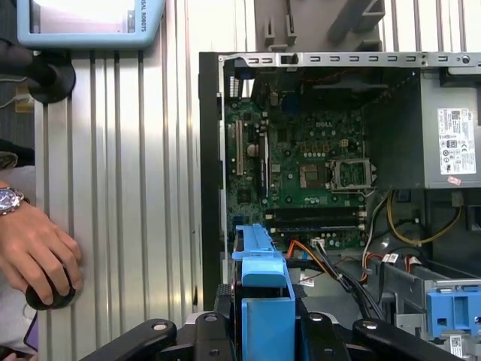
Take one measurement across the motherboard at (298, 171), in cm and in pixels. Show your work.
Real span ≈ 20.2 cm
Opposite edges: (298, 113), (298, 239)
Span in pixels = 239 − 113 = 126 px
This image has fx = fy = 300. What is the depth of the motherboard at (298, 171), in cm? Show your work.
Depth = focal length × real span ÷ span in pixels = 300 × 20.2 ÷ 126 = 48.1 cm
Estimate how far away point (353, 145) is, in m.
0.478
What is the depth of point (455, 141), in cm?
34.4
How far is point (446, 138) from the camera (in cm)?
34.4
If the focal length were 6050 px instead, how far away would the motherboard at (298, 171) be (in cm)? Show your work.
Depth = focal length × real span ÷ span in pixels = 6050 × 20.2 ÷ 126 = 969.9 cm
